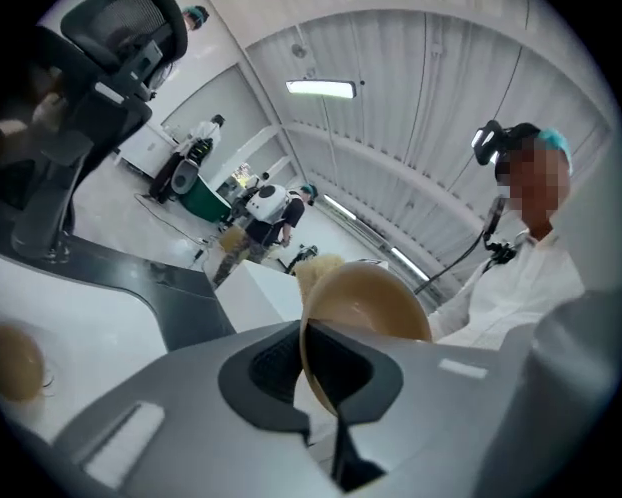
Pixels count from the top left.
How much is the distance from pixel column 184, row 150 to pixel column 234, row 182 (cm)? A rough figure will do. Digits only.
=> 186
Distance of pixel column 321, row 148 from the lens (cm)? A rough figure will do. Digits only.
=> 300
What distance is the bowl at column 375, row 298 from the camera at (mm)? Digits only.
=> 146
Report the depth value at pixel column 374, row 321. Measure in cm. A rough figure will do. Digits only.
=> 14
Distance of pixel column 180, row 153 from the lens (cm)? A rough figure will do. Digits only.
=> 162
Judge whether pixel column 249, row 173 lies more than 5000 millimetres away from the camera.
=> no
